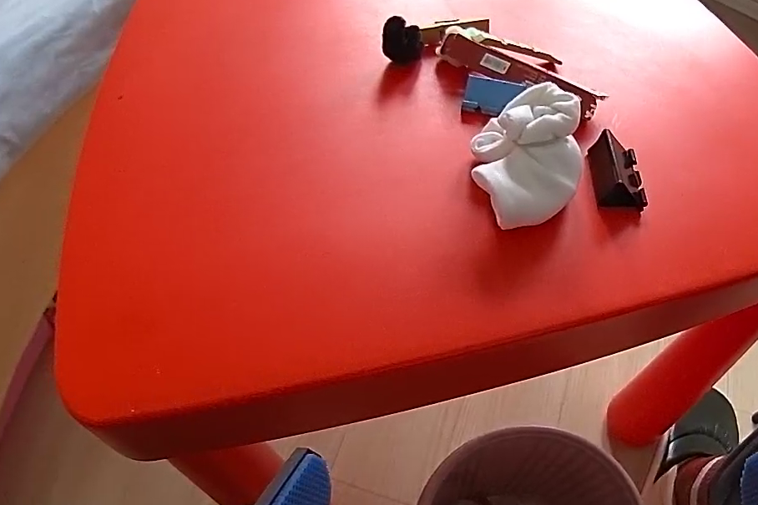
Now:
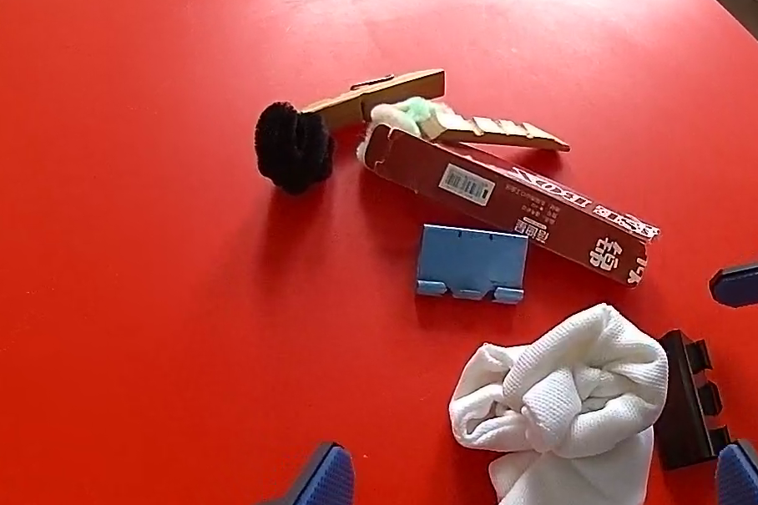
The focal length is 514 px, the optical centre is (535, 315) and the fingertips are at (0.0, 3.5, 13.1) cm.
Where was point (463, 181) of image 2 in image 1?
[493, 61]
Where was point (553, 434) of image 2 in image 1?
[517, 127]
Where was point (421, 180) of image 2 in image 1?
[470, 61]
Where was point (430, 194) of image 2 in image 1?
[474, 67]
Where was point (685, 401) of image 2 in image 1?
[612, 165]
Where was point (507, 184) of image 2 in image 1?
[517, 63]
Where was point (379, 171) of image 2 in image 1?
[447, 57]
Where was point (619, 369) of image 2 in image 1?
[554, 104]
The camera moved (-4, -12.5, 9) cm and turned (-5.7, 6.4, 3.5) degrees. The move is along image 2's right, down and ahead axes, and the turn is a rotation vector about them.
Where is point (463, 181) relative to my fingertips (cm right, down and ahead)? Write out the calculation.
Same point in image 1: (493, 61)
Lens distortion: too large to triangulate
Depth by eye ≈ 15.6 cm
Right of the camera ≈ -2.3 cm
Down from the camera ≈ -4.2 cm
Offset = (right, down, depth) − fingertips = (-2.3, -4.2, 15.6) − (0.0, 3.5, 13.1) = (-2.3, -7.7, 2.5) cm
Is that point where the fingertips would close? no
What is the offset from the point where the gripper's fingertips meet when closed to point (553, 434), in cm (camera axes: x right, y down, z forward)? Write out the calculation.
Same point in image 1: (517, 127)
Lens distortion: small
Without the rotation = (517, 127) rotated by (5.7, -6.4, -3.5) degrees = (443, 67)
Disparity in y = 67 − 434 = -367 px
Pixels from centre = 67 − 315 = -248 px
Depth = (focal length × move down − pixels from centre × move ahead) / disparity = (514 × (-12.5) − (-248) × 9) / (-367) = (-6425 − (-2232)) / (-367) = -4193 / (-367) = 11.4 cm
Right of the camera = (x − centre x) × depth / focal length = (553 − 535) × 11.4 / 514 = 0.4 cm
Down from the camera = (y − centre y) × depth / focal length = (434 − 315) × 11.4 / 514 = 2.6 cm
Offset = (right, down, depth) − fingertips = (0.4, 2.6, 11.4) − (0.0, 3.5, 13.1) = (0.4, -0.9, -1.7) cm
Is that point where the fingertips would close? maybe
